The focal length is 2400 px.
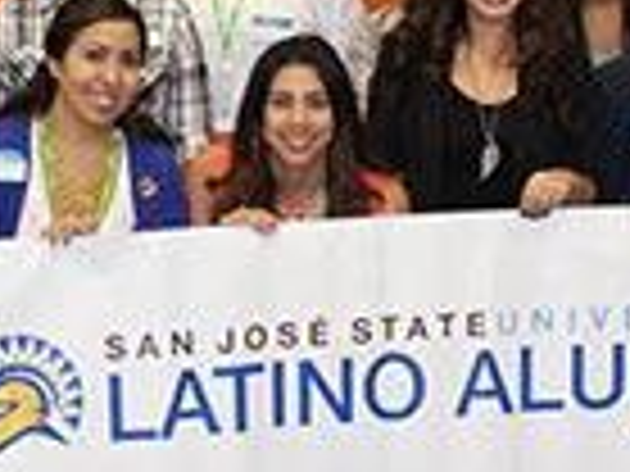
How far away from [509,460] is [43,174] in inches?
38.8

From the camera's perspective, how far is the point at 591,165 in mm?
4371

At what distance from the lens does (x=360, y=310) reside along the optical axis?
167 inches

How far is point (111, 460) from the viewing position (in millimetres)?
4150

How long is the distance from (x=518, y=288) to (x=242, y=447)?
569mm

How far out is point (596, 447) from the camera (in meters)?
4.37

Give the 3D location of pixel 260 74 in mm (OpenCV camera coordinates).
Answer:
(-96, -284, 4229)

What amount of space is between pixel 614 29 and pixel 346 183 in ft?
3.23

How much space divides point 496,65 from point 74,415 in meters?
1.00

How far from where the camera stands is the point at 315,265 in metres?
4.21

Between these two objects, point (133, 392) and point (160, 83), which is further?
point (160, 83)

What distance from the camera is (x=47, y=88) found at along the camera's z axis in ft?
13.7

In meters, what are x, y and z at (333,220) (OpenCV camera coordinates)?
(0.03, -0.03, 4.24)

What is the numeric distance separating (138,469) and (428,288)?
604mm

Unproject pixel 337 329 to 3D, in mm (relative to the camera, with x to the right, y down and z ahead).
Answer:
(39, 163, 4228)

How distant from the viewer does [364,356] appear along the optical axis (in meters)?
4.25

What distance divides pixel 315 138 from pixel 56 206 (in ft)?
1.53

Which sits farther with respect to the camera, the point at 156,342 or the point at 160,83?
the point at 160,83

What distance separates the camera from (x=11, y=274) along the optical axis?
13.3 ft

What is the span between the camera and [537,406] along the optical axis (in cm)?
434
